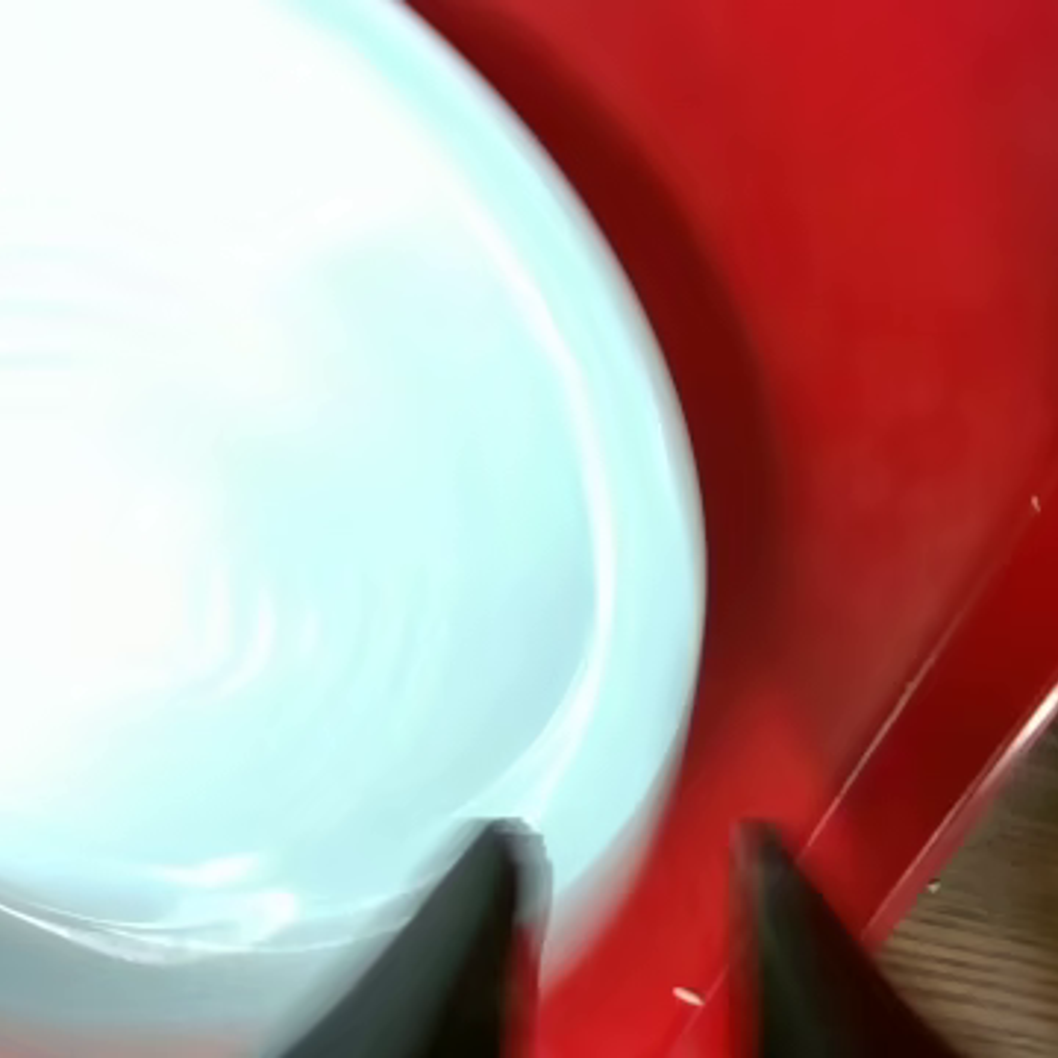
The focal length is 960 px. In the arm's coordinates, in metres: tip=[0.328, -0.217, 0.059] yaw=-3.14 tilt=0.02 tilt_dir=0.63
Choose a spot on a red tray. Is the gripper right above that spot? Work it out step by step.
Red tray: pixel (1009, 230)
Where the gripper would land: (637, 560)
Gap right in the image: about 0.050 m
Gap up in the image: about 0.052 m
Image right, in the arm's axes = (cos(yaw), sin(yaw)) = (cos(-3.14), sin(-3.14)) = (-1.000, -0.002)
Image up, in the arm's axes = (-sin(yaw), cos(yaw)) = (0.002, -1.000)
Move = gap right * image right + gap up * image up = 0.050 * (-1.000, -0.002) + 0.052 * (0.002, -1.000) = (-0.050, -0.052) m
Goal = tip + move = (0.328, -0.217) + (-0.050, -0.052) = (0.278, -0.269) m
Distance to move = sqrt((-0.050)^2 + (-0.052)^2) = 0.072 m
Lined up (within 0.02 m)? 0.072 >= 0.02, so no
